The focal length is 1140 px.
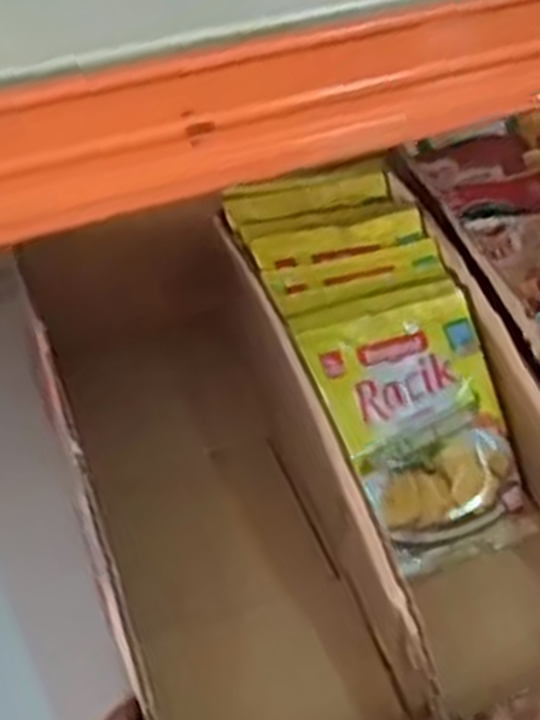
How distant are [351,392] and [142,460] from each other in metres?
0.12

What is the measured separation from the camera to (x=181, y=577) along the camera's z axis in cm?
57.5

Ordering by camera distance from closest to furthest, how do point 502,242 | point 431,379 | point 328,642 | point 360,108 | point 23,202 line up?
point 23,202
point 360,108
point 328,642
point 431,379
point 502,242

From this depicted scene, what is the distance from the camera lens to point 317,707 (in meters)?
0.53

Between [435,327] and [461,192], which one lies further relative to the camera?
[461,192]

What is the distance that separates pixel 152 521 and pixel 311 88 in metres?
0.33

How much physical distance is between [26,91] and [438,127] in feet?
0.40

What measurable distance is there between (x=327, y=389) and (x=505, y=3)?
12.02 inches

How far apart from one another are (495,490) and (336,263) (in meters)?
0.16

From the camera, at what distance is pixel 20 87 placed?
0.27m

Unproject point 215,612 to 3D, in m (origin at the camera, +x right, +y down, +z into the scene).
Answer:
(-0.026, 0.122, 0.562)

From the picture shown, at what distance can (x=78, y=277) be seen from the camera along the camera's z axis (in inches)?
24.71

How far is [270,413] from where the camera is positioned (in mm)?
667

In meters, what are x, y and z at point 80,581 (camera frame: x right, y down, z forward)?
(-0.093, 0.109, 0.574)

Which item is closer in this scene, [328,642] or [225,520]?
[328,642]

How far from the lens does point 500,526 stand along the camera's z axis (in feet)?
1.96

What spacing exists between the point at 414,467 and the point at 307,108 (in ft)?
1.04

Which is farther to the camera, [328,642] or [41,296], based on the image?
[41,296]

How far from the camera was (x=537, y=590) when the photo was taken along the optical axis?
0.58 metres

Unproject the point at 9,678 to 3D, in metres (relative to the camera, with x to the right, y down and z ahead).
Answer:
(-0.121, 0.148, 0.548)

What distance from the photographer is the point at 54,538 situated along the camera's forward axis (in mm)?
591

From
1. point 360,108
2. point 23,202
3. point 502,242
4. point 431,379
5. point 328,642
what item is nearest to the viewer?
point 23,202

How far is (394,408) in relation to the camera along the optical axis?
1.980ft
